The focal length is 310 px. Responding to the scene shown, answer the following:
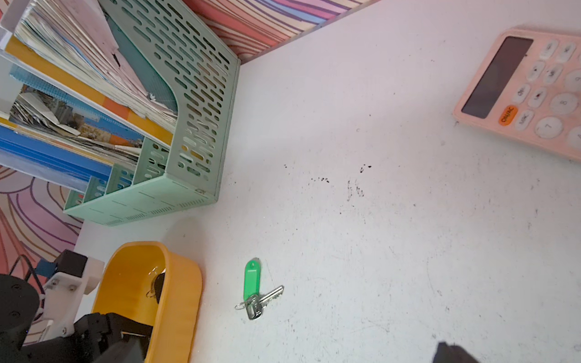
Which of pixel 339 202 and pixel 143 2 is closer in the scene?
pixel 339 202

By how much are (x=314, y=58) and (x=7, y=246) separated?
74.8 centimetres

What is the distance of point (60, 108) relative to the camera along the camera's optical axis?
427 mm

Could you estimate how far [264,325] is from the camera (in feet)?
1.091

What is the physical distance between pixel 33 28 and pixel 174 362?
36.2cm

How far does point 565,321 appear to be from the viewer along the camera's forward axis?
197 mm

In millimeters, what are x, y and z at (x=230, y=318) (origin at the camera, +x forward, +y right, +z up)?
(364, -73, -153)

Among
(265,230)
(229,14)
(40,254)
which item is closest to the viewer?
(265,230)

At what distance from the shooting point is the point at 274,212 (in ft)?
1.259

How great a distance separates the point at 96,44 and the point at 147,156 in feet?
0.524

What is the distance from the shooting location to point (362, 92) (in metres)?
0.371

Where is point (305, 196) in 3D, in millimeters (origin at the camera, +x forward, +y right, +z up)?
(363, 17, -17)

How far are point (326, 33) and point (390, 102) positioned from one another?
17.2 centimetres

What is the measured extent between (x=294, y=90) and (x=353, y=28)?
0.364 feet

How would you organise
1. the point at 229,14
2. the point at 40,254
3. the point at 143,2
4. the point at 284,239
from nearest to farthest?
the point at 284,239, the point at 143,2, the point at 229,14, the point at 40,254

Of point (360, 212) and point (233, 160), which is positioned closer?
point (360, 212)

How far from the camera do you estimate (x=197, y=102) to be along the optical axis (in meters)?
0.463

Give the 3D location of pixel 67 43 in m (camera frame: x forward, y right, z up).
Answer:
(0.327, -0.235, 0.136)

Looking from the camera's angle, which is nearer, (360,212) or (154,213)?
(360,212)

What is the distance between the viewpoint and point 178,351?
1.182 ft

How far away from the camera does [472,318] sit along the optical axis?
0.744ft

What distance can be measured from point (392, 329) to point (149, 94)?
37.6 cm

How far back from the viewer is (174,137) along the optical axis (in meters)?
0.417
